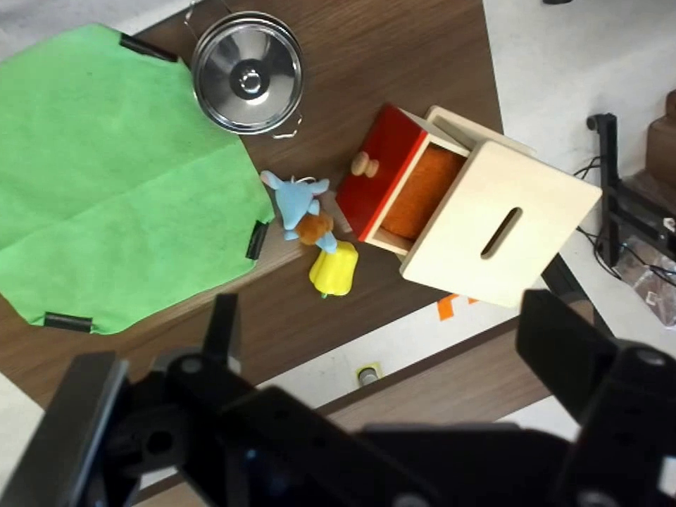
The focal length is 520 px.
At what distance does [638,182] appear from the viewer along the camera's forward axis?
158.8 cm

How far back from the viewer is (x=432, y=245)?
48.8 cm

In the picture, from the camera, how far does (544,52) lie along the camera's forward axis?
52.62 inches

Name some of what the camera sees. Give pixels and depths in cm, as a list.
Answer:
- yellow toy pepper [335,269]: 56.7 cm

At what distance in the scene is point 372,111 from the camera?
518 mm

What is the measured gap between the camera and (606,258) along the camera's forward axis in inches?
66.22

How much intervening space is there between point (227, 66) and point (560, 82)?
3.951 feet

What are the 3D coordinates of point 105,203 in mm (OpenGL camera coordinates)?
(-228, 49, -491)

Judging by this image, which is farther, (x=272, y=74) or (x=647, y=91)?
(x=647, y=91)

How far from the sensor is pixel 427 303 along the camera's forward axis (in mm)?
680

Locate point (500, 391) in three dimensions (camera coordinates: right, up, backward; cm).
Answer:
(24.1, -20.7, -79.5)

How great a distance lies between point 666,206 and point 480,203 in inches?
49.37

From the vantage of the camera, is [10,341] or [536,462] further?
[10,341]

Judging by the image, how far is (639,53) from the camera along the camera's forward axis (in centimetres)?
140.5

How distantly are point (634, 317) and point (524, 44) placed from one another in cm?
112.3

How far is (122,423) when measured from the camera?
0.098 metres

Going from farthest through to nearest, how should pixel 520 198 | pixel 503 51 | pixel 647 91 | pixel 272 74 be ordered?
1. pixel 647 91
2. pixel 503 51
3. pixel 520 198
4. pixel 272 74

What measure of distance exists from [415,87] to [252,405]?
0.476m
